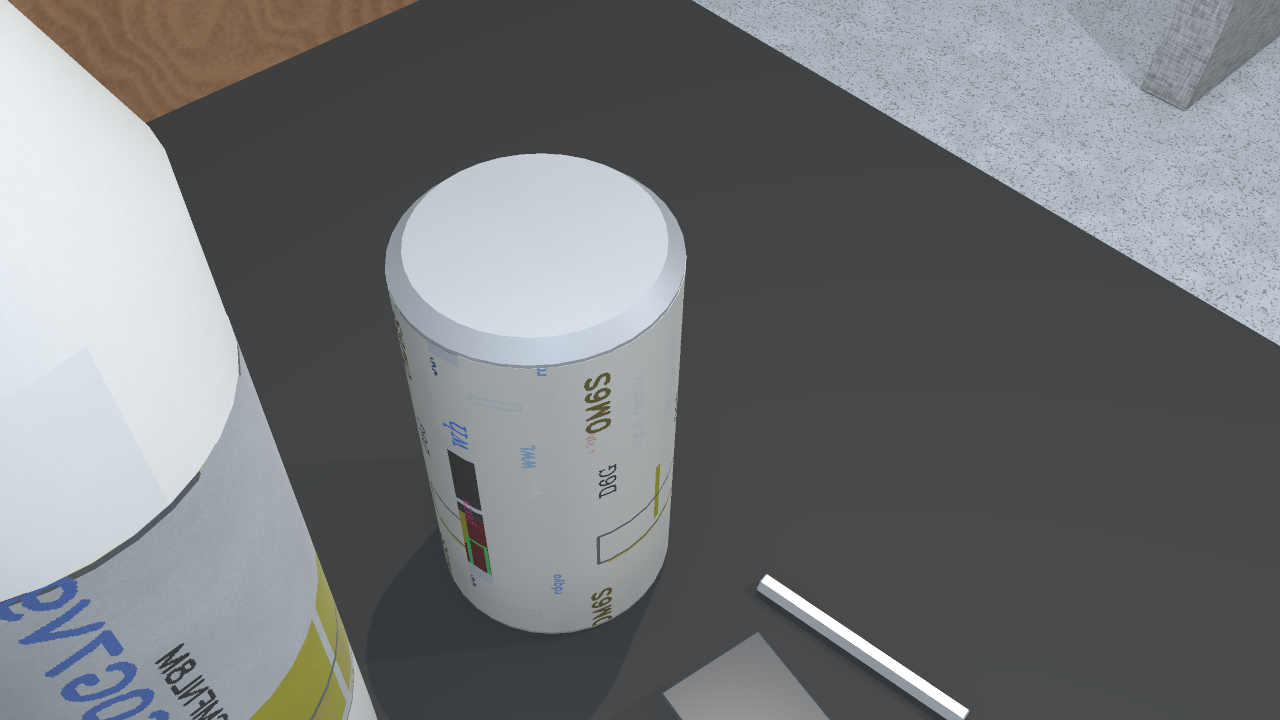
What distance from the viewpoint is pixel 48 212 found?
140 mm

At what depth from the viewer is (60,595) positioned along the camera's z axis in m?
0.165

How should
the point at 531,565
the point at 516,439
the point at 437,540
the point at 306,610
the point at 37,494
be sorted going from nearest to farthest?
1. the point at 37,494
2. the point at 306,610
3. the point at 516,439
4. the point at 531,565
5. the point at 437,540

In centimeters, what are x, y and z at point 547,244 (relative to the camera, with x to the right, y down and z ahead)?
(-2.0, -2.5, 25.0)

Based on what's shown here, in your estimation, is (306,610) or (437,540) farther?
(437,540)

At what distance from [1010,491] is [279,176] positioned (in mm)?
293

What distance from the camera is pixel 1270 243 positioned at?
1720 millimetres

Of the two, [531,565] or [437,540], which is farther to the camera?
[437,540]

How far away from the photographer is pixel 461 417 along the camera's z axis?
0.252m

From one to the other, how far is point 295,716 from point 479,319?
8.9cm

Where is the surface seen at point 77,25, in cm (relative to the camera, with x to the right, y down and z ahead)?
(-24.1, -14.3, 49.4)

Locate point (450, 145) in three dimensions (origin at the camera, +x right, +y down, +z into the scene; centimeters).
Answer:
(-7.6, -8.6, 46.3)

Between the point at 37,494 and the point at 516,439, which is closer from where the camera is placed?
the point at 37,494

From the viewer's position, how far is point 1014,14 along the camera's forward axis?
6.927 feet

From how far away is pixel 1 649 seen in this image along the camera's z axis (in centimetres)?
16.9

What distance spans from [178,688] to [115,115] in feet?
0.321

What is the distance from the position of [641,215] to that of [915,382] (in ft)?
0.535

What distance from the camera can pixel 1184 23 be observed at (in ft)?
6.053

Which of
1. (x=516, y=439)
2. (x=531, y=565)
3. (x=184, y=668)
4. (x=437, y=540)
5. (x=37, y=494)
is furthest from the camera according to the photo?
(x=437, y=540)

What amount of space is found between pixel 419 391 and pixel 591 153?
0.222 meters

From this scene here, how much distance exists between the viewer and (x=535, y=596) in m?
0.304

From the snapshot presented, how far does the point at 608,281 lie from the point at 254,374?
0.187m

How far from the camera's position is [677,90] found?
489 mm
